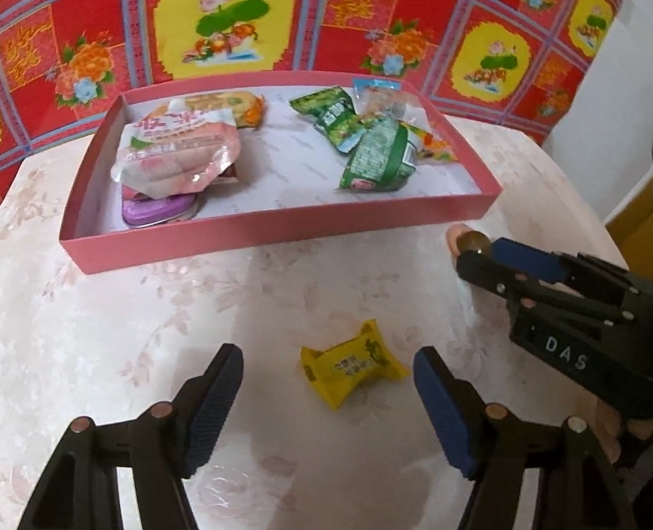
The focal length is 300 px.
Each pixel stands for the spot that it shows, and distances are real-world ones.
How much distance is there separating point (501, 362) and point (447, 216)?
10.3 cm

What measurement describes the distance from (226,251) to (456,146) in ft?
0.66

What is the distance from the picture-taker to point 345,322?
0.493 ft

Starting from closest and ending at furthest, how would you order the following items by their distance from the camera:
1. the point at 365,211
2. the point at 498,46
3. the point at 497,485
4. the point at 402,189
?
the point at 497,485 → the point at 365,211 → the point at 402,189 → the point at 498,46

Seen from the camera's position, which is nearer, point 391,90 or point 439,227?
point 439,227

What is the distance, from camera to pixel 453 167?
23.1 cm

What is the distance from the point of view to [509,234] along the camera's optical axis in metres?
0.21

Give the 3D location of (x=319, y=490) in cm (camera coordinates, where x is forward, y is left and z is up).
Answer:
(10.4, 0.3, -9.8)

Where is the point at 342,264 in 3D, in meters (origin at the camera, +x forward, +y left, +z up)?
(0.169, -0.009, 0.000)

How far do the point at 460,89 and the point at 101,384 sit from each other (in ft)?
1.38

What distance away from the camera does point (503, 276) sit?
13.8 cm

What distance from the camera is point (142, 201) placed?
146mm

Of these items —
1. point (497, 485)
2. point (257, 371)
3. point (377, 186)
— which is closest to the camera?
point (497, 485)

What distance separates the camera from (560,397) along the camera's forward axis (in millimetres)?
143

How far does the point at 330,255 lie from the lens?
171 millimetres

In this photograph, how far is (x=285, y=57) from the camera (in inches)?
8.83

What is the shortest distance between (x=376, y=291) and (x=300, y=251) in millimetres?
47

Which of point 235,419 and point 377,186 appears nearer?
point 235,419

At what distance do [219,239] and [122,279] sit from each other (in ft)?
0.20

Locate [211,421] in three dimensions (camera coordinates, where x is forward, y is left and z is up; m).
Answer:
(0.078, 0.035, -0.047)

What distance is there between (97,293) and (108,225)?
0.157ft

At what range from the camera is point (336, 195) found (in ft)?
0.65

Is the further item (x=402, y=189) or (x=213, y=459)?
(x=402, y=189)
